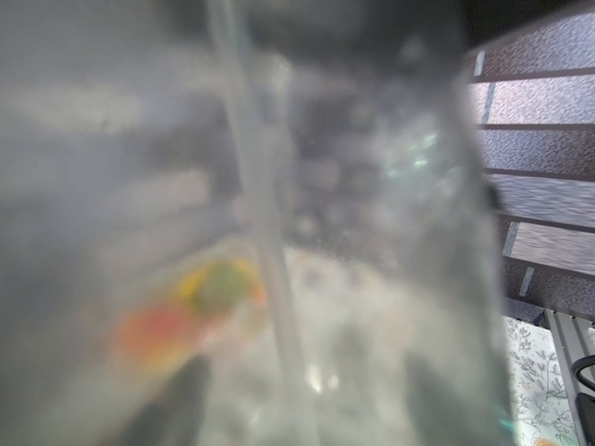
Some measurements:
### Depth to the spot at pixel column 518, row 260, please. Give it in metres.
0.548 m, roughly.

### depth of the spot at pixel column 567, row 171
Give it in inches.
18.2 in from the camera.

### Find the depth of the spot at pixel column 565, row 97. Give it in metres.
Maybe 0.436 m.

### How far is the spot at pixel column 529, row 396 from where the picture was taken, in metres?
It's 0.379 m away.

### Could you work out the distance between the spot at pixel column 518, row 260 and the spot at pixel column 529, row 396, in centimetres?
Straight line: 27.8 cm.

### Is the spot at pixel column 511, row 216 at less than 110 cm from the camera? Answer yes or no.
Yes.

